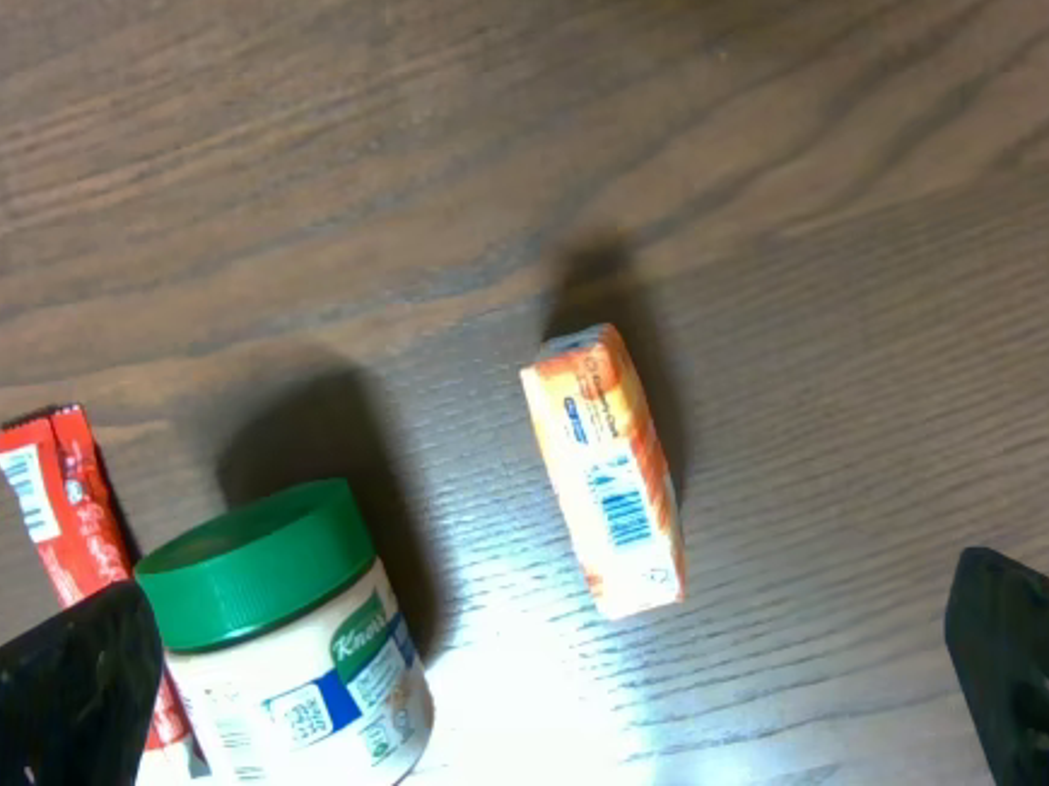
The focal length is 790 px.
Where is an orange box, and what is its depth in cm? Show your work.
Location: (596, 435)
Opposite edges: (555, 489), (661, 455)
Size in the image = √((661 − 555)² + (489 − 455)²) = 111 px
Real size ≈ 3.0 cm
Depth = focal length × real size / size in the image = 790 × 3.0 / 111 = 21.4 cm
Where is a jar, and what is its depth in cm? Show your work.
Location: (290, 654)
Opposite edges: (181, 700), (396, 613)
Size in the image = √((396 − 181)² + (700 − 613)²) = 232 px
Real size ≈ 6.2 cm
Depth = focal length × real size / size in the image = 790 × 6.2 / 232 = 21.1 cm
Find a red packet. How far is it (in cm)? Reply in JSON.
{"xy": [44, 447], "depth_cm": 26.9}
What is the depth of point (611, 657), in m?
0.269
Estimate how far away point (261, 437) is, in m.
0.268
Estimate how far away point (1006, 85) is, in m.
0.238
